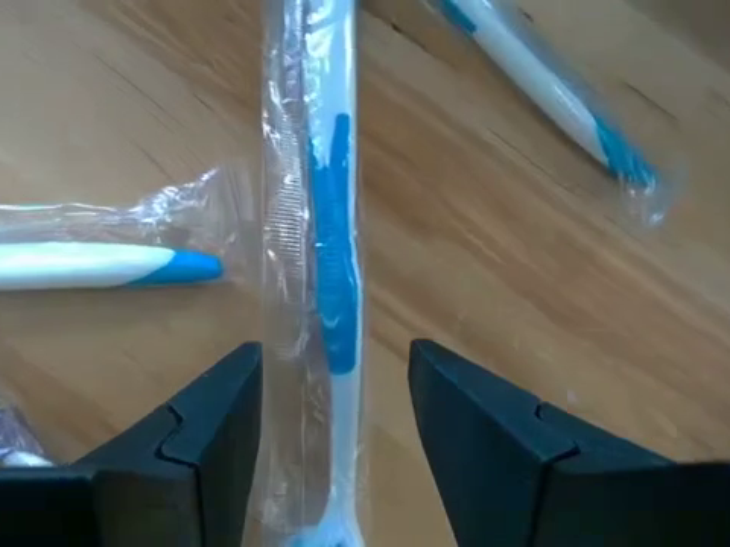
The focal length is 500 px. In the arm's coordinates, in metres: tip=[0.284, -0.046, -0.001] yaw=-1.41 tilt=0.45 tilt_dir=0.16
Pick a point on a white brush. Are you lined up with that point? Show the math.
White brush: pixel (29, 269)
Where the gripper would land: (343, 357)
Error right in the picture ≈ -0.070 m
Error up in the picture ≈ 0.019 m
Picture right, in the arm's axes = (cos(yaw), sin(yaw)) = (cos(-1.41), sin(-1.41)) = (0.160, -0.987)
Picture up, in the arm's axes = (-sin(yaw), cos(yaw)) = (0.987, 0.160)
Move = error right × picture right + error up × picture up = -0.070 × (0.160, -0.987) + 0.019 × (0.987, 0.160) = (0.008, 0.072) m
New position = tip + move = (0.284, -0.046) + (0.008, 0.072) = (0.292, 0.026) m
Distance to move = √(0.008² + 0.072²) = 0.072 m
Lined up (within 0.02 m)? 0.072 ≥ 0.02, so no
